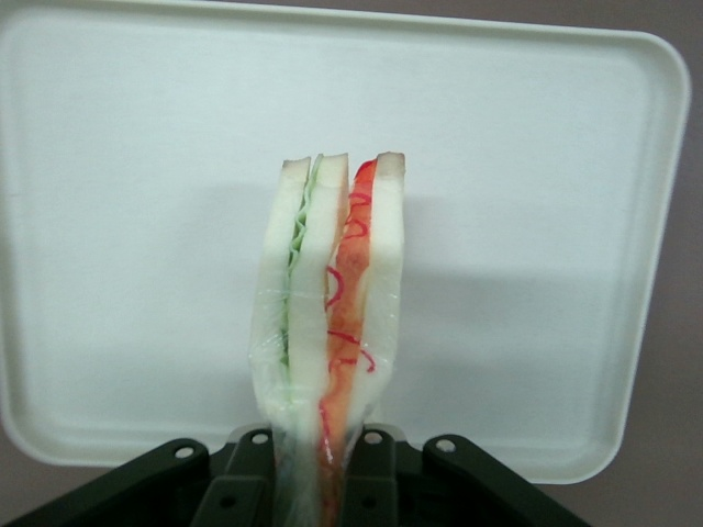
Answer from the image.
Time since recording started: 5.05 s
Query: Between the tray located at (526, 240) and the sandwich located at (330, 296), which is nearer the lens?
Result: the sandwich
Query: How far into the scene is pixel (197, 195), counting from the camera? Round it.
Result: 24 centimeters
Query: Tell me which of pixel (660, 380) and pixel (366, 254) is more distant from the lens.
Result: pixel (660, 380)
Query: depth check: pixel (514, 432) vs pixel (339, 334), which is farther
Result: pixel (514, 432)
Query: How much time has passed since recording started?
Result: 5.05 s
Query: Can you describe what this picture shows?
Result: A black gripper is at the lower end of a wrapped sandwich with green and orange-red fillings, seen against a white tray on a brownish-grey surface.
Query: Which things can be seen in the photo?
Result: a sandwich, a white tray and a black gripper
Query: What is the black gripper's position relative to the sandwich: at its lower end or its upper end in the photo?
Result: at its lower end
